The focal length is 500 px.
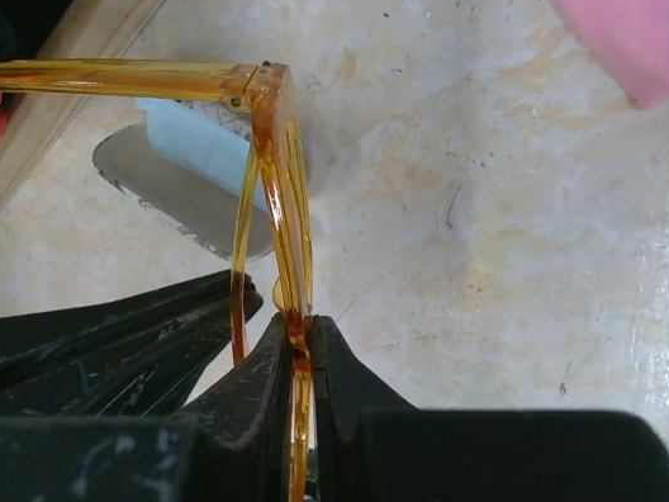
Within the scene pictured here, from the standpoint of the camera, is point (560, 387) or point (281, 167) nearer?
point (281, 167)

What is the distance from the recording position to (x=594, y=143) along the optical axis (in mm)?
270

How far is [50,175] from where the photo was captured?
447mm

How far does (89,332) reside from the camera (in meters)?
0.116

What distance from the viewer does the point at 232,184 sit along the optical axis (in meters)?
0.356

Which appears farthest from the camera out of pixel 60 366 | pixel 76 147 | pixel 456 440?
pixel 76 147

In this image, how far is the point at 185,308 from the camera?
0.134 m

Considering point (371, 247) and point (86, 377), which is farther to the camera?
point (371, 247)

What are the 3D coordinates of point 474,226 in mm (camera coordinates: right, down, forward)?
(85, -15, 303)

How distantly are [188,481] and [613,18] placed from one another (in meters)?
0.279

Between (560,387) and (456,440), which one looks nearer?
(456,440)

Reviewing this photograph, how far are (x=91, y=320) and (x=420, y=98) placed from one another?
0.794 ft

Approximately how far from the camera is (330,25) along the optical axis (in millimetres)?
319

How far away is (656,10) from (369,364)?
253 millimetres

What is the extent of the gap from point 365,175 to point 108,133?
23.2 centimetres

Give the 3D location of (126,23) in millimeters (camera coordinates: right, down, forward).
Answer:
(-155, -169, 363)

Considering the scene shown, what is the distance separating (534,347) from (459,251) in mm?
73

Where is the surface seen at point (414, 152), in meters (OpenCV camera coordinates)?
(0.050, -0.061, 0.310)

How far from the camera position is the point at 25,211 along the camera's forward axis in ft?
1.535

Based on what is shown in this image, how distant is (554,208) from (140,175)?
27.6 cm

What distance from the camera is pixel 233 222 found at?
0.339 metres

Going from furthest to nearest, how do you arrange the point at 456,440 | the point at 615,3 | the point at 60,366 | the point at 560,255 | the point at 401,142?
the point at 401,142, the point at 560,255, the point at 615,3, the point at 60,366, the point at 456,440

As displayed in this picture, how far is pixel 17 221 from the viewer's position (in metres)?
0.476
